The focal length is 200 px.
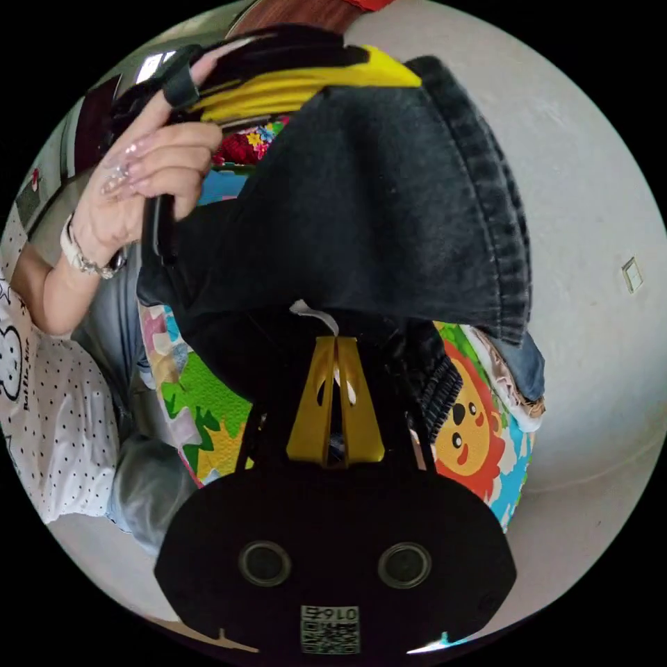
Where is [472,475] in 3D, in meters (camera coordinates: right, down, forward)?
(0.257, 0.256, 0.258)

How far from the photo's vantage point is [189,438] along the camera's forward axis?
15.9 cm

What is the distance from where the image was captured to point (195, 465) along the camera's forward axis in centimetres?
14.9

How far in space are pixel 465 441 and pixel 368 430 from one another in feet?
1.187

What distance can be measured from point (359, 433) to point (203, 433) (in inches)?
7.71

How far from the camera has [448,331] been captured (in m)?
0.440

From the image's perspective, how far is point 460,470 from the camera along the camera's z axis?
0.837ft

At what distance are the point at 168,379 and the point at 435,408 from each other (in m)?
0.345

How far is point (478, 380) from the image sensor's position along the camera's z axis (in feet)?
1.321

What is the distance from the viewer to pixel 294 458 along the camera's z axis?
0.184 ft

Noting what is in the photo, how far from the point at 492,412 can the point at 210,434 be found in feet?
1.858

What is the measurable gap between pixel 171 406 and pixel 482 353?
64.3 cm

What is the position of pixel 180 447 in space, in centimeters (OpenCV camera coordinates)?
(-16.9, 11.8, 15.1)

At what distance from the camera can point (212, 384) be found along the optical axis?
0.644ft

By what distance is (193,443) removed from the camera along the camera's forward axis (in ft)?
0.520

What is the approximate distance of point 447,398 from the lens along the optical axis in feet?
0.810

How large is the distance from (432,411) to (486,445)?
0.242 meters

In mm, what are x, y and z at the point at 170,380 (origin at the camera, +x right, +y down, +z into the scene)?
(-196, 49, 178)
